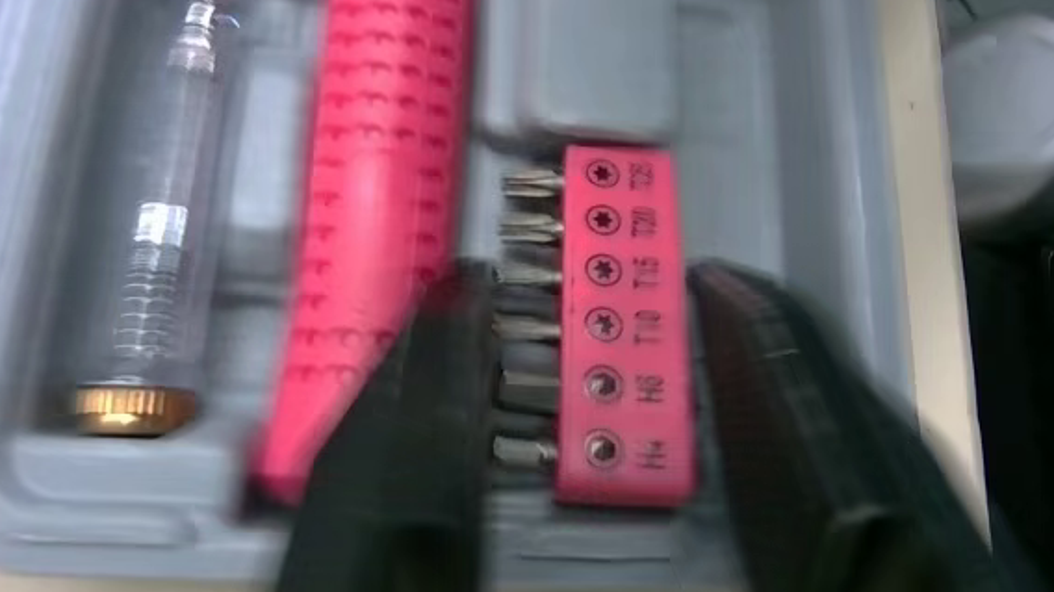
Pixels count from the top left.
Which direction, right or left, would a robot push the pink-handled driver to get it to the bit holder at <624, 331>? right
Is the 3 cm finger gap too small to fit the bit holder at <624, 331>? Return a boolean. false
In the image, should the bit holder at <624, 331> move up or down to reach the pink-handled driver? up
